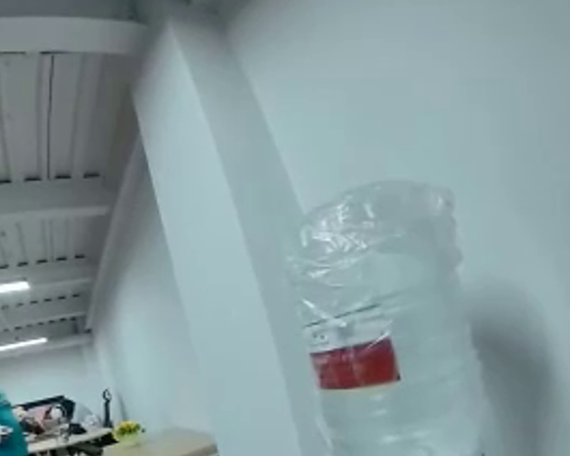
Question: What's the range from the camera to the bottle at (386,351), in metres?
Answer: 0.393 m

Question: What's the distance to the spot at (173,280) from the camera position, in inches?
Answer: 73.5 in

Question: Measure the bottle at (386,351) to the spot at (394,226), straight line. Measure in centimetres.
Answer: 15.5 cm

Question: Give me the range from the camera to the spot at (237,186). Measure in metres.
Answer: 0.957 m

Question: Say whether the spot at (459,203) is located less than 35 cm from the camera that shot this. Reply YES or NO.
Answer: NO

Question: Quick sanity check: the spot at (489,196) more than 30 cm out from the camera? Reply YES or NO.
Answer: YES

